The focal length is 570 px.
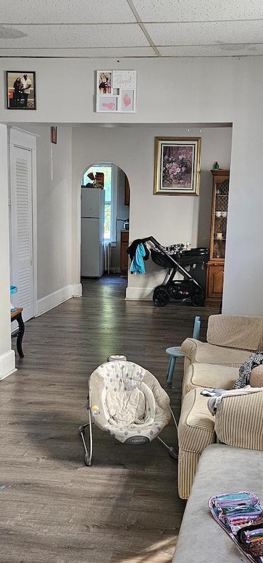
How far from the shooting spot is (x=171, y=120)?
427cm

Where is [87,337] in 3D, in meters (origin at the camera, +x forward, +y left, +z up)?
(6.48, 0.50, -0.63)

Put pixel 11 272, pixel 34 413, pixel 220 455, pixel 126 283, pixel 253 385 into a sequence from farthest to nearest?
pixel 126 283 > pixel 11 272 > pixel 34 413 > pixel 253 385 > pixel 220 455

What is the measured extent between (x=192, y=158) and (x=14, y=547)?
736 centimetres

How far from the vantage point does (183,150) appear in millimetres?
8997

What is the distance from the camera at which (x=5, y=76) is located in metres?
4.47

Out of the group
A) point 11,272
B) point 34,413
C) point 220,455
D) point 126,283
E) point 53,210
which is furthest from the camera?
point 126,283

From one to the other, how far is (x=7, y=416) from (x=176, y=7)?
2.80 metres

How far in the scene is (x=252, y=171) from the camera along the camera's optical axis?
13.8 feet

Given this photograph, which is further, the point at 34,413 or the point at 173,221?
the point at 173,221

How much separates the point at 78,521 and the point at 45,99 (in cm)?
308

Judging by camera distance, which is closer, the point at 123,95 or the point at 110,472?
the point at 110,472

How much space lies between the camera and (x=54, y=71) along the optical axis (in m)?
4.36

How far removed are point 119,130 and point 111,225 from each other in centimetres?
365

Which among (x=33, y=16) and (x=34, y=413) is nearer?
(x=33, y=16)

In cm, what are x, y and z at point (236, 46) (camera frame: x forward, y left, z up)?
(386, -69, 155)

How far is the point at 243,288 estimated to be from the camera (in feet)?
14.3

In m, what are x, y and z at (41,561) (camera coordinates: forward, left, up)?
(2.35, 0.38, -1.17)

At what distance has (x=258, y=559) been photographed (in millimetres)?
1676

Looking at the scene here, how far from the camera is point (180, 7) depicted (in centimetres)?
314

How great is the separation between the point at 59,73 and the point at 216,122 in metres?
1.22

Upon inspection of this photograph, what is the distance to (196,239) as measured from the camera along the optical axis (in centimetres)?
914

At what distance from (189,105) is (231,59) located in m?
0.42
